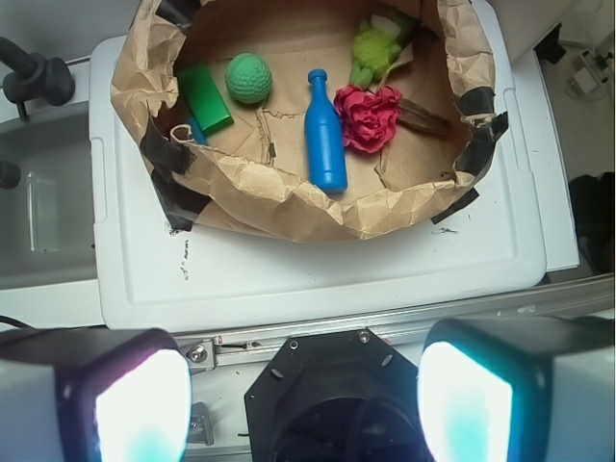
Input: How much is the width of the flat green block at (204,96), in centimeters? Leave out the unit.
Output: 3.1
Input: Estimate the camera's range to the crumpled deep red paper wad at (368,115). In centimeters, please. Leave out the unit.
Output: 25.7
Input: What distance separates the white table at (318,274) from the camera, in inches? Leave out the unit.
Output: 11.1
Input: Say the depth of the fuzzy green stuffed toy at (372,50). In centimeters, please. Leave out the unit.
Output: 27.0
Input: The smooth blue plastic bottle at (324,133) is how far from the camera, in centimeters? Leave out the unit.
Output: 26.7
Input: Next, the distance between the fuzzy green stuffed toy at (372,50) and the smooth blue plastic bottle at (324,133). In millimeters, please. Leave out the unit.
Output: 87
